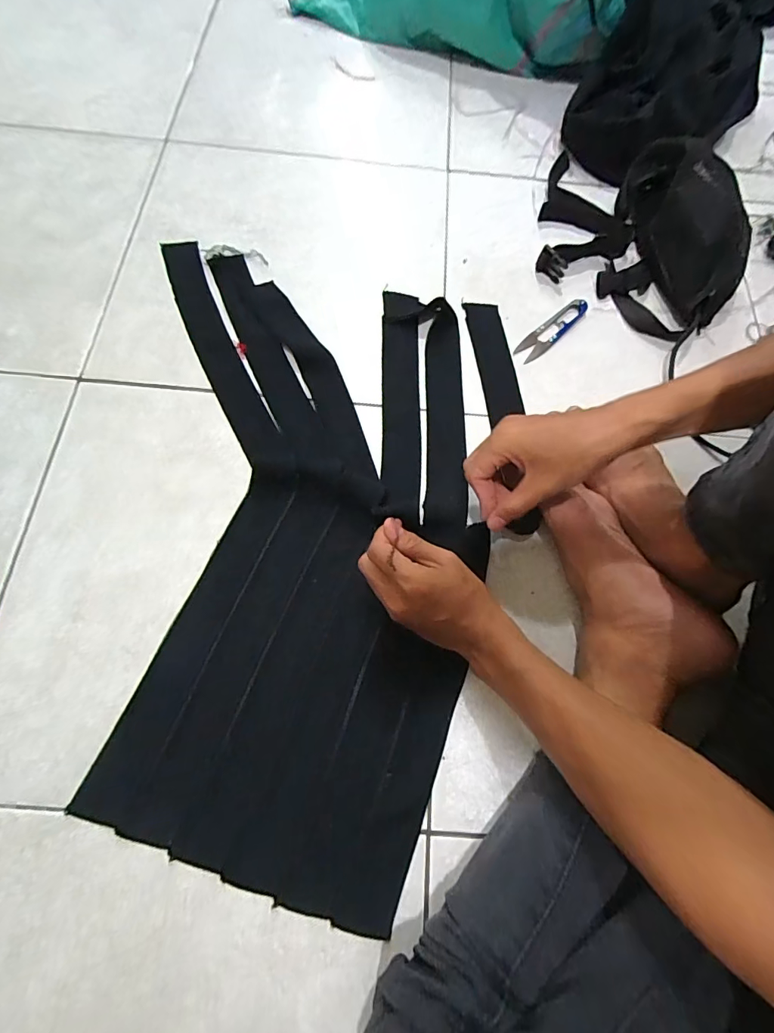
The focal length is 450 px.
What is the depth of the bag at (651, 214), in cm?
55.0
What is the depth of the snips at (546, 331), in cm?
53.9
